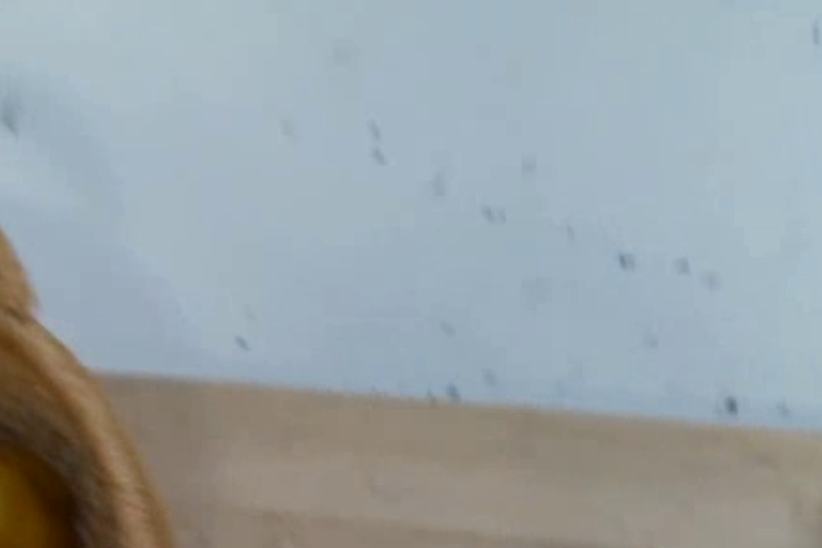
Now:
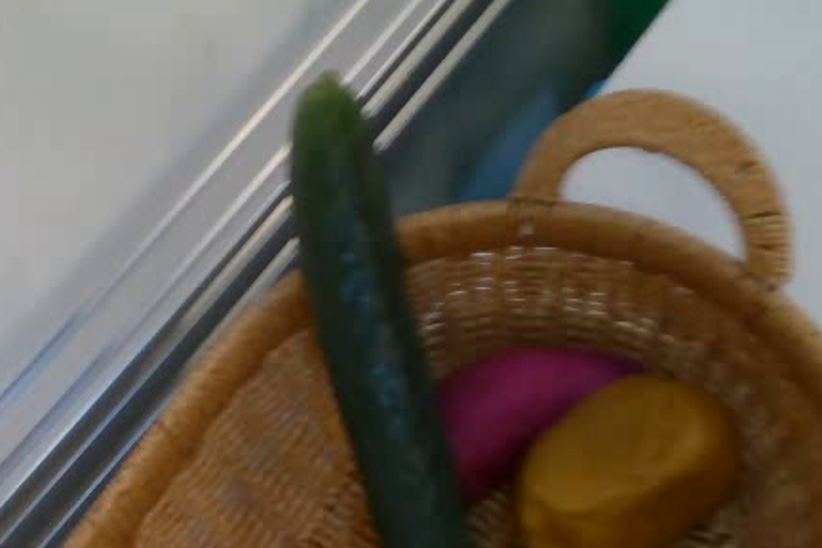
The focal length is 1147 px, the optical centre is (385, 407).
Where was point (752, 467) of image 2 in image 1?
[86, 516]
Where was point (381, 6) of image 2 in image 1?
out of view
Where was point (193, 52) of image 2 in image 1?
out of view
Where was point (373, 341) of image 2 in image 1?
out of view
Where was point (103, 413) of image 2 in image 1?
out of view
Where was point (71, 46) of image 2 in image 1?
out of view
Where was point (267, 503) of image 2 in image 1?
out of view
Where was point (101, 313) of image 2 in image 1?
out of view
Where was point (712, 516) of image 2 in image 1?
out of view
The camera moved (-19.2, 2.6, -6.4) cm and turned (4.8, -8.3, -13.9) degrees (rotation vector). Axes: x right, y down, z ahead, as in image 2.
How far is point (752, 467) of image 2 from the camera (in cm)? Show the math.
Match in image 1: (86, 516)
Lens distortion: small
Corrected for the turn = (86, 516) rotated by (-4.8, 8.3, 13.9) degrees = (226, 555)
Disparity in x = 226 − 752 = -526 px
Pixels from centre = 226 − 385 = -159 px
Depth = (focal length × move right − pixels from centre × move ahead) ÷ disparity = (1147 × (-19.2) − (-159) × (-6.4)) ÷ (-526) = (-22022.4 − 1017.6) ÷ (-526) = -23040 ÷ (-526) = 43.8 cm
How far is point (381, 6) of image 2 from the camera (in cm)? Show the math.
Match in image 1: out of view, so can't triangulate
Estimated depth ≈ 69.9 cm
